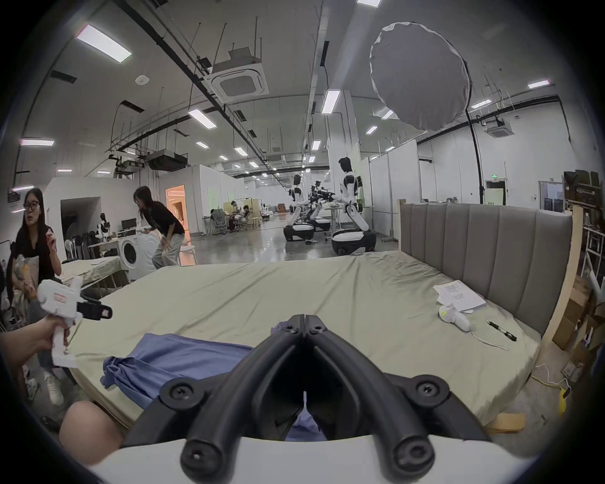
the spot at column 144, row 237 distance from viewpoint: 214.2cm
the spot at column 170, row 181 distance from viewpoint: 634.5cm
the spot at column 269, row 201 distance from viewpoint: 807.8cm
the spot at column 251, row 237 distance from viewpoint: 561.5cm
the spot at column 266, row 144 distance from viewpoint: 802.0cm
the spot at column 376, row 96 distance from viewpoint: 543.4cm
